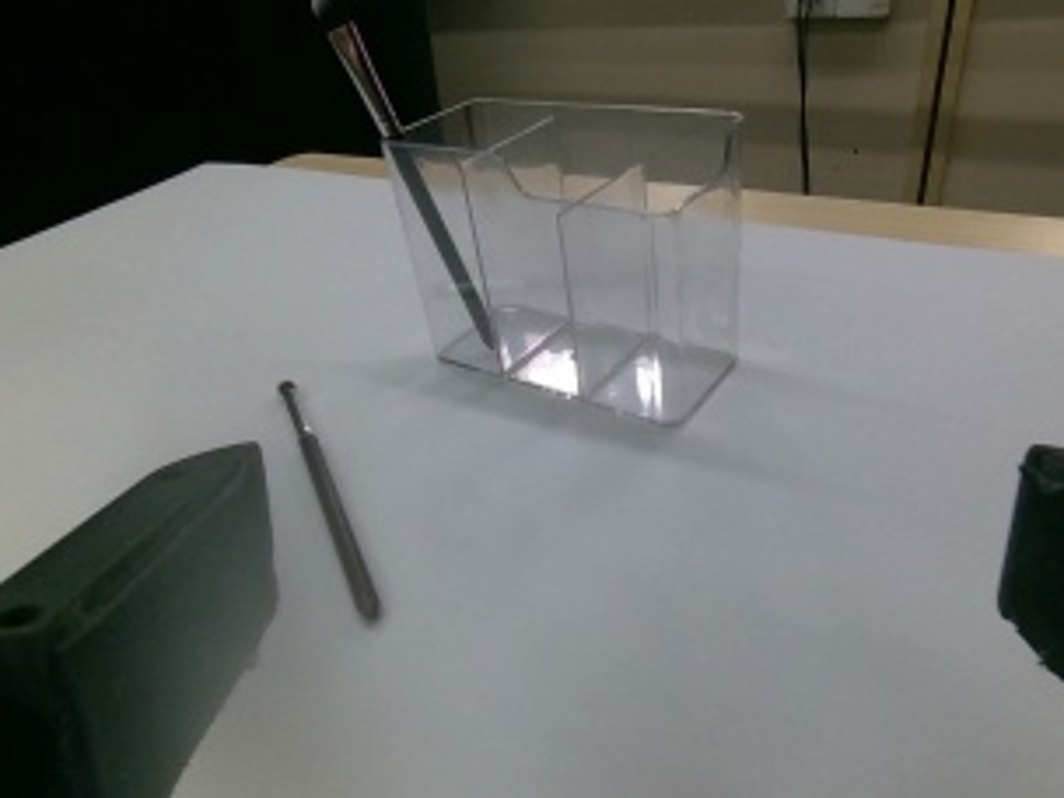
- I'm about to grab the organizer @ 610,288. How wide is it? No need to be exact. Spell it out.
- One hundred thirty-one millimetres
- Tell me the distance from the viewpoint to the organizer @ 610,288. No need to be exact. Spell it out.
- Two hundred sixty-six millimetres
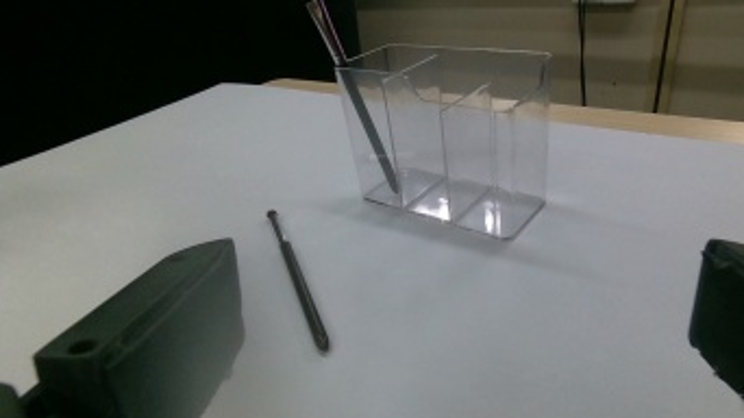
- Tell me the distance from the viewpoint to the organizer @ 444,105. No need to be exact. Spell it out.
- Two hundred sixty-seven millimetres
